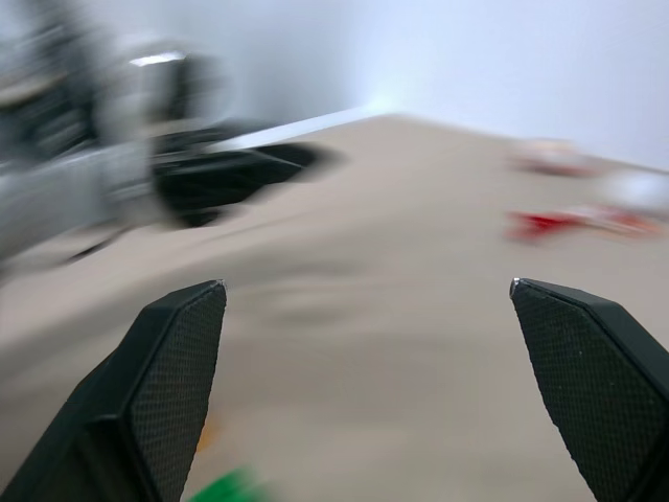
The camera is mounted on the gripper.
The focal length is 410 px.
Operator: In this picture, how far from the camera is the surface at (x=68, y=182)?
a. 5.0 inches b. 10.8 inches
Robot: b.
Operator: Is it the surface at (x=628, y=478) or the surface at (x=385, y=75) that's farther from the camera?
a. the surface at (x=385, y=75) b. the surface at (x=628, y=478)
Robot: a.
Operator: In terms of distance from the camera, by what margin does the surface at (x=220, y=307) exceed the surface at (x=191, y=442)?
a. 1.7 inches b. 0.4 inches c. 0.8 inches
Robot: c.
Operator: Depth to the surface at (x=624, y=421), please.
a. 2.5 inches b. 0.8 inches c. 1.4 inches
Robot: a.
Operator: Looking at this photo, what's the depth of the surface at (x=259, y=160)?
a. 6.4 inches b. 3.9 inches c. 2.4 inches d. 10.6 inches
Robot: d.
